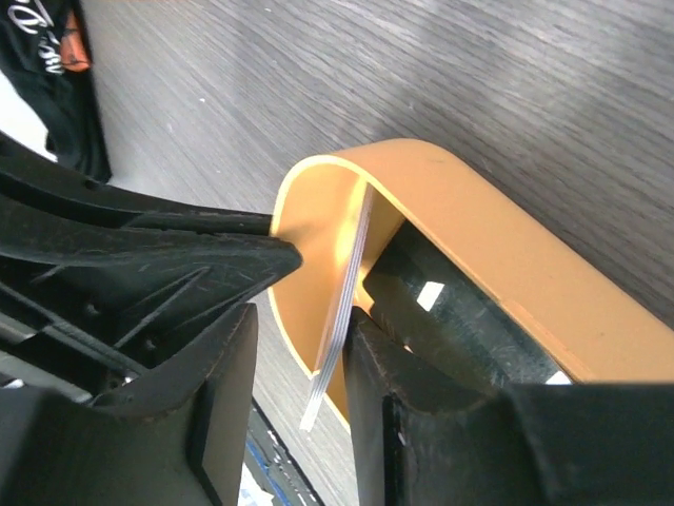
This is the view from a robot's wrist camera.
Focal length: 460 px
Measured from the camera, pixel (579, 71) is 117 millimetres away.
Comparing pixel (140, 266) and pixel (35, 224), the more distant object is pixel (140, 266).
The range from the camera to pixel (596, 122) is 118 millimetres.
